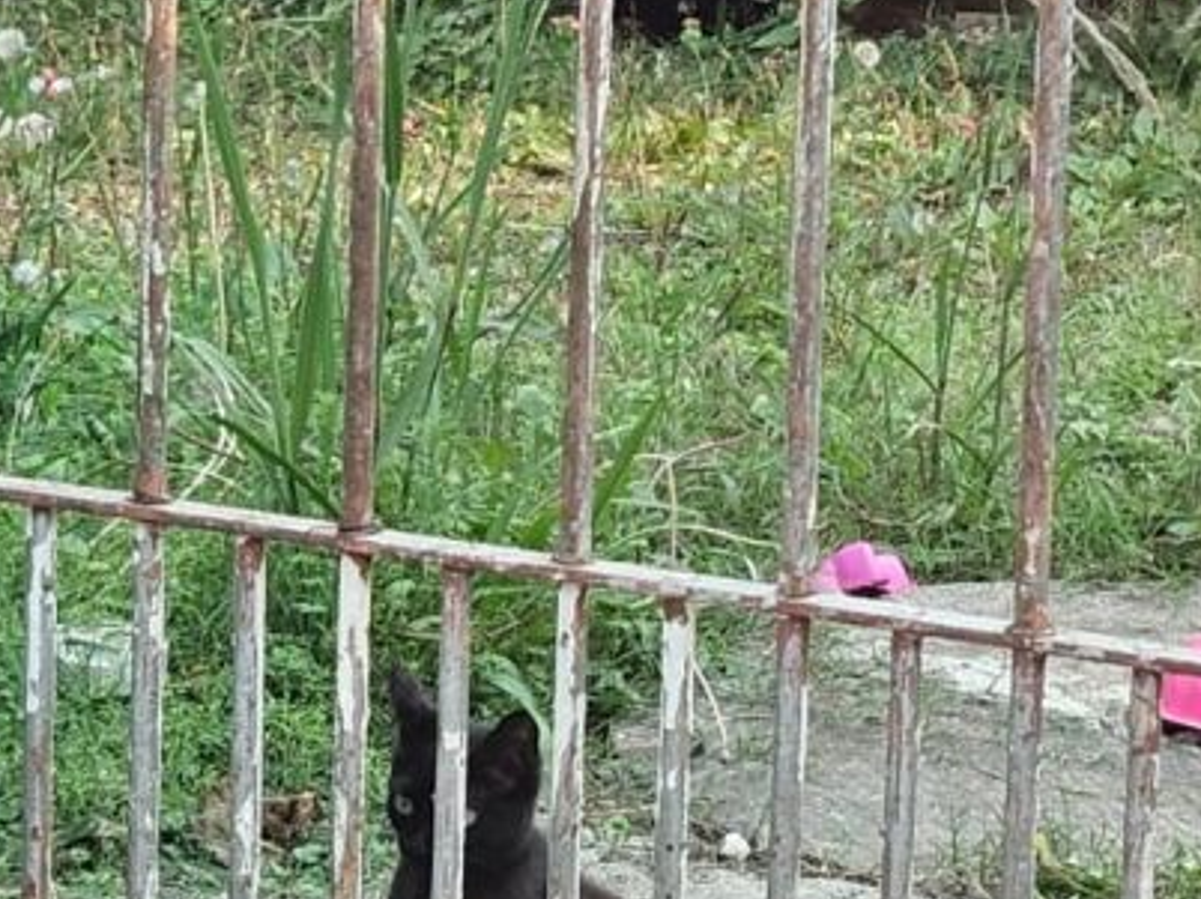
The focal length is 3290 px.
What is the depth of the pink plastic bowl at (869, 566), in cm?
539.5
